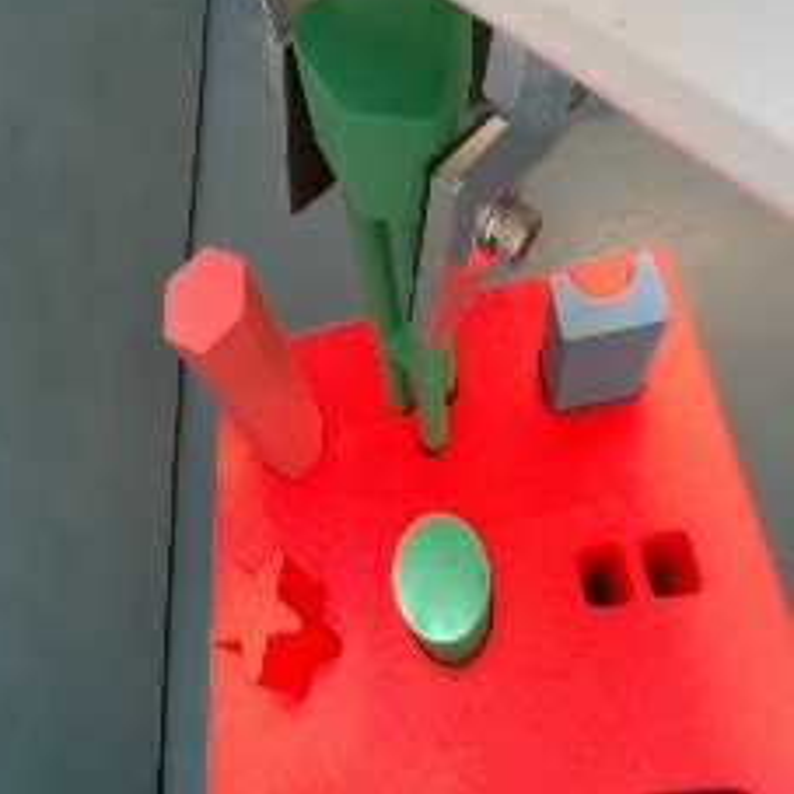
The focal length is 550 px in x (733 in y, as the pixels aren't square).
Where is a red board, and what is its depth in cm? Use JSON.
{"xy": [683, 680], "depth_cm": 20.0}
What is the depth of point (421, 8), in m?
0.125
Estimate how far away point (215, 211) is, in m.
0.415
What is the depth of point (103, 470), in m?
0.312
